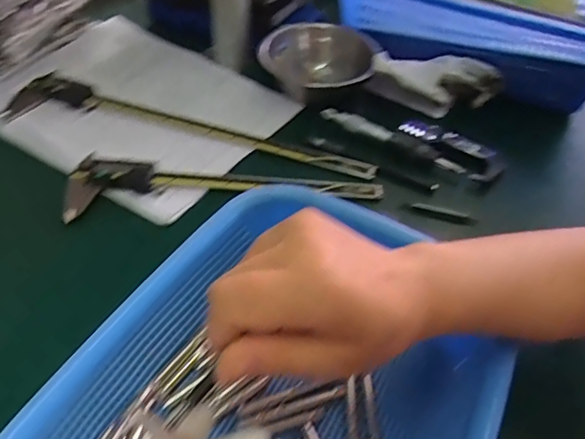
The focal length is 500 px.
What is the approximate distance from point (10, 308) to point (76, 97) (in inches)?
8.94

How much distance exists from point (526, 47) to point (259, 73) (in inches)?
11.30

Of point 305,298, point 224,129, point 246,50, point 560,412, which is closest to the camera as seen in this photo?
point 305,298

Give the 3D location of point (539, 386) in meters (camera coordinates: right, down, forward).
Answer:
(0.206, 0.139, 0.417)

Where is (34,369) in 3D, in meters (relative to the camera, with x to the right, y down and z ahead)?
(-0.267, 0.155, 0.515)

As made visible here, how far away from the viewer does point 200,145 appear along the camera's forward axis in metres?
0.50

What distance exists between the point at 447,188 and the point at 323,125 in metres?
0.14

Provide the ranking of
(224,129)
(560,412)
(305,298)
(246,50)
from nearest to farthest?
(305,298)
(560,412)
(224,129)
(246,50)

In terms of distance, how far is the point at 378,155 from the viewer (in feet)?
1.61

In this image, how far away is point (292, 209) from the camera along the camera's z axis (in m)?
0.36

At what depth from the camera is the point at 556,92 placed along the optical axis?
22.94 inches

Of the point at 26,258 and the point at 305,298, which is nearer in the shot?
the point at 305,298

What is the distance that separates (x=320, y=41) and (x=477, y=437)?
17.02 inches

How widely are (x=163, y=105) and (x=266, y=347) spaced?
393mm

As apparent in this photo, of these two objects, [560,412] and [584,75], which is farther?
[584,75]

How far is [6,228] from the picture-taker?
508mm

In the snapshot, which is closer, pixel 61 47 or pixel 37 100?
pixel 37 100

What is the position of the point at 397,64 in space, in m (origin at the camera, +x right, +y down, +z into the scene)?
(0.109, -0.161, 0.519)

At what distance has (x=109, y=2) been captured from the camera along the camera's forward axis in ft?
2.04

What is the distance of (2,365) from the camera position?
50.4cm

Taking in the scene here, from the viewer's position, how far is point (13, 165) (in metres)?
0.50

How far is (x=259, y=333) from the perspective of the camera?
0.648 feet

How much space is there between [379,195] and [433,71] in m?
0.16
